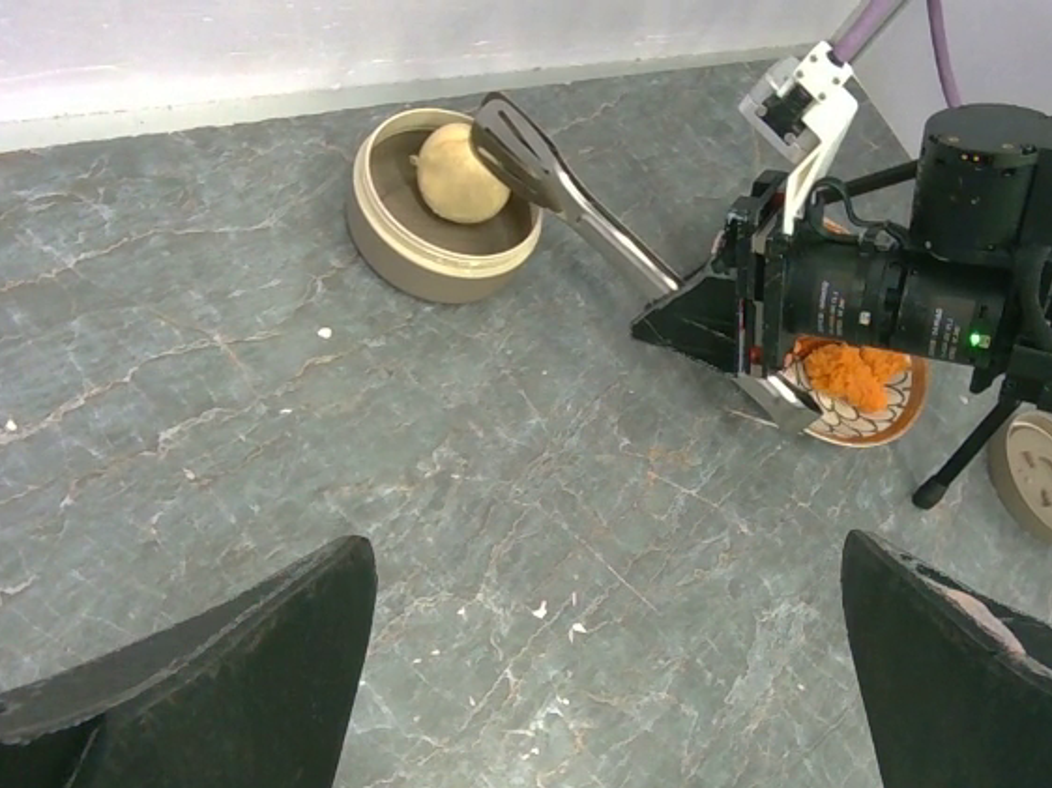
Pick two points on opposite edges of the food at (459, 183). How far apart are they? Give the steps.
Physical size: about 5.8 cm
Edges: (430, 137), (483, 221)
Size in pixels = sqrt((483 - 430)^2 + (221 - 137)^2) = 99 px
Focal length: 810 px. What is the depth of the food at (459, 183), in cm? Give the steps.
Depth = focal length * physical size / size in pixels = 810 * 5.8 / 99 = 47.5 cm
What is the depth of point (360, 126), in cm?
53.3
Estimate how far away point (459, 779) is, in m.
0.410
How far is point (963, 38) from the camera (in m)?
0.792
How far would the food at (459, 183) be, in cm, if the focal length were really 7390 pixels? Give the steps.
Depth = focal length * physical size / size in pixels = 7390 * 5.8 / 99 = 432.9 cm
